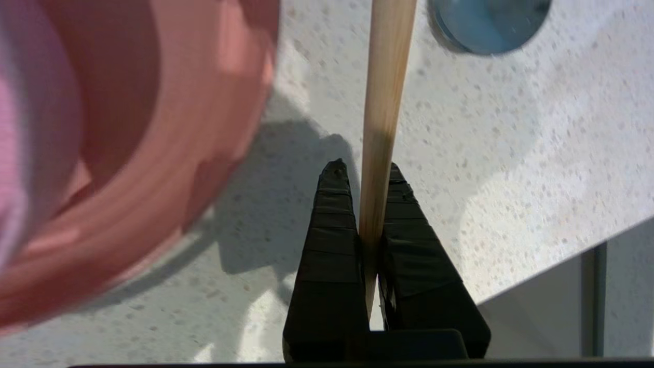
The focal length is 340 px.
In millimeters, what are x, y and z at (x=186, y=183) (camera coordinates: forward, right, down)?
(120, -51, 0)

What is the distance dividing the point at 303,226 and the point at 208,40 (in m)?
0.08

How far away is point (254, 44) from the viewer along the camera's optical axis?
11.3cm

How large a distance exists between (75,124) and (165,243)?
0.05 m

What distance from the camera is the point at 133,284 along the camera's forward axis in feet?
0.44

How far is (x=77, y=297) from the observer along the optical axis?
106mm

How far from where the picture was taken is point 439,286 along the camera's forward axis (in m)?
0.08

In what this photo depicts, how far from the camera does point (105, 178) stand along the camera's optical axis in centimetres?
11.9

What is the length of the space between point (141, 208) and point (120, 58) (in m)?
0.05

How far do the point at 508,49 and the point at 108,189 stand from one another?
17.0 cm

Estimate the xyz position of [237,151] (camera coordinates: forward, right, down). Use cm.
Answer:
(11.8, -3.1, -1.1)

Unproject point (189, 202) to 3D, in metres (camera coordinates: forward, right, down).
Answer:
(0.118, -0.049, 0.006)

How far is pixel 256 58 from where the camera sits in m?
0.11

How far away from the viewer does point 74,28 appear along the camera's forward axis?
0.11m

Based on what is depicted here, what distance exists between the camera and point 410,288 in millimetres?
76

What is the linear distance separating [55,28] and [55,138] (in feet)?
0.11

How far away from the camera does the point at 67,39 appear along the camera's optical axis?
10.7 cm

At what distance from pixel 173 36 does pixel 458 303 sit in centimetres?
11.7
